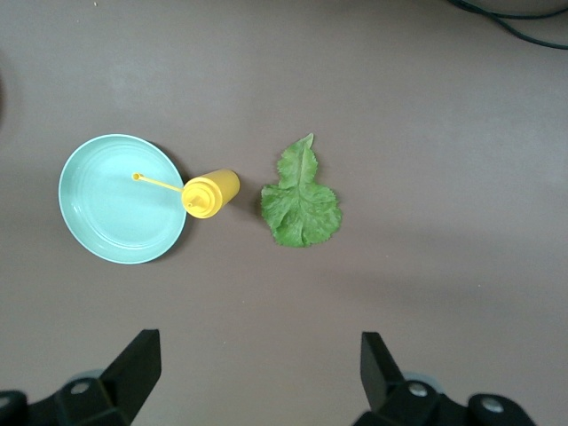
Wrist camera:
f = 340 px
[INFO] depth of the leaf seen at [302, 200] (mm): 517
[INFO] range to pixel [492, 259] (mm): 530
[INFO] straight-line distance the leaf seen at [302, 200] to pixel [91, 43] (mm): 386
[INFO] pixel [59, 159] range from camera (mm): 536
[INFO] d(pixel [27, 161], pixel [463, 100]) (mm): 670
